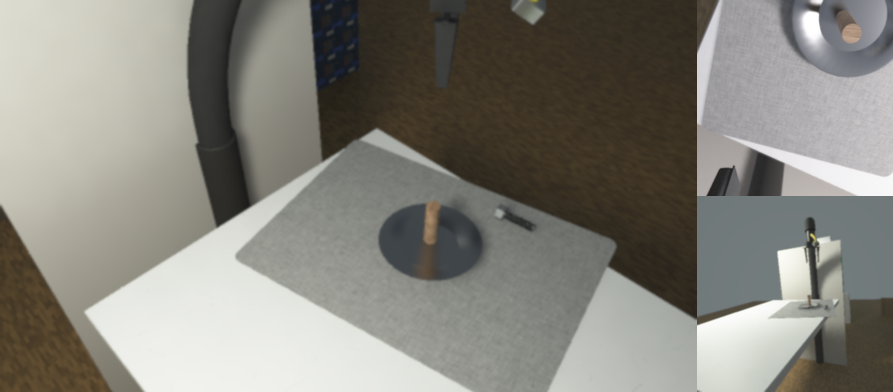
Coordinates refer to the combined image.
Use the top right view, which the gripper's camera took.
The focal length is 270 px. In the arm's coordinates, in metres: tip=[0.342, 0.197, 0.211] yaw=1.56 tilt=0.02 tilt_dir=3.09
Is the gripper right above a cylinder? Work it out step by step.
Cylinder: pixel (848, 27)
Where the gripper would land: (810, 24)
Error right in the image ~ 0.046 m
Error up in the image ~ 0.011 m
Image right, in the arm's axes = (cos(yaw), sin(yaw)) = (cos(1.56), sin(1.56)) = (0.011, 1.000)
Image up, in the arm's axes = (-sin(yaw), cos(yaw)) = (-1.000, 0.011)
Move = error right * image right + error up * image up = 0.046 * (0.011, 1.000) + 0.011 * (-1.000, 0.011) = (-0.010, 0.046) m
Target = tip + move = (0.342, 0.197) + (-0.010, 0.046) = (0.332, 0.243) m
Distance to move = sqrt((-0.010)**2 + 0.046**2) = 0.047 m
Lined up (within 0.02 m)? 0.047 >= 0.02, so no
